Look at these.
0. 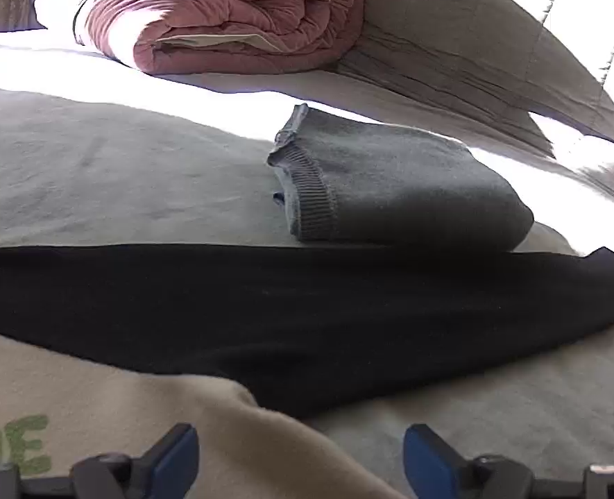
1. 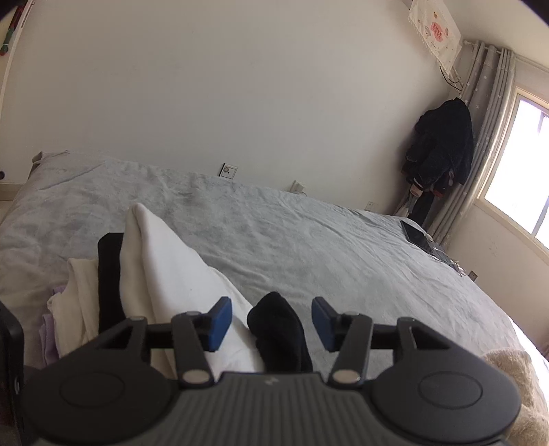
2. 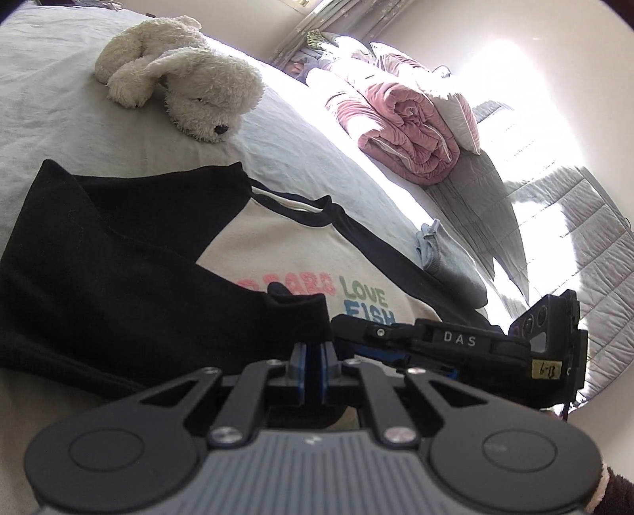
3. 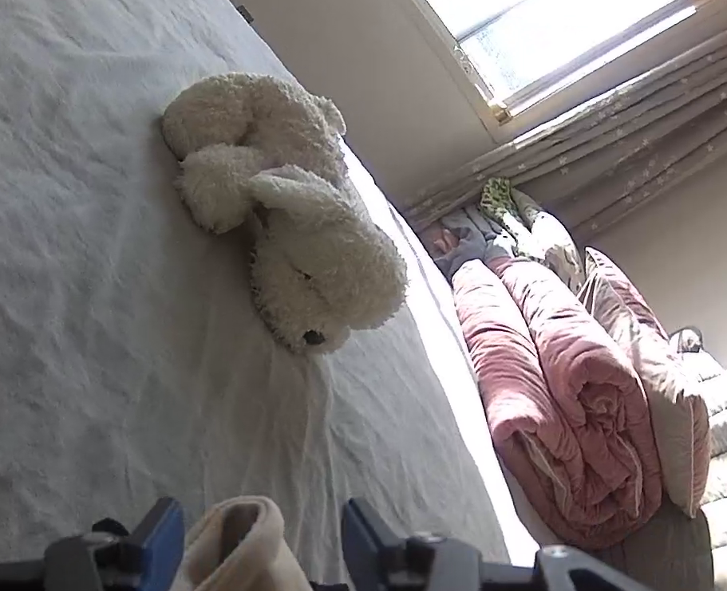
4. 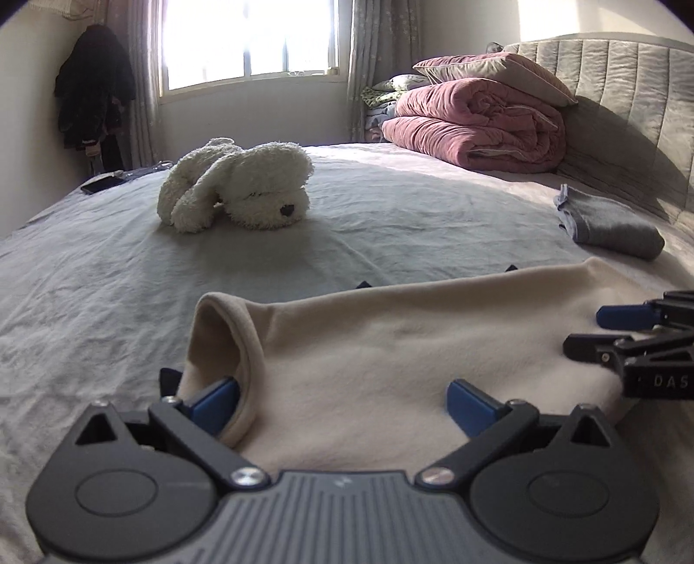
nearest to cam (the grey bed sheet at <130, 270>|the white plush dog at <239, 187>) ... the grey bed sheet
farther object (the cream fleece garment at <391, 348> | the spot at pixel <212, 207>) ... the spot at pixel <212, 207>
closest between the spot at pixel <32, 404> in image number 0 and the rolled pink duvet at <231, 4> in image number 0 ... the spot at pixel <32, 404> in image number 0
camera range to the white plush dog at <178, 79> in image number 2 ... 10 in
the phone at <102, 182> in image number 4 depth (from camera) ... 41 in
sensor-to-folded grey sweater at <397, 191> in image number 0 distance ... 14 in
